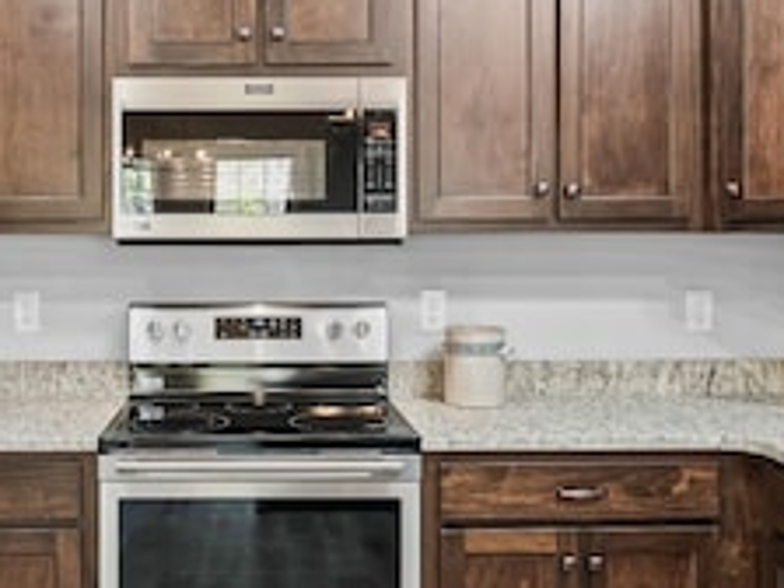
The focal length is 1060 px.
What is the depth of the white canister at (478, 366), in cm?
296.5
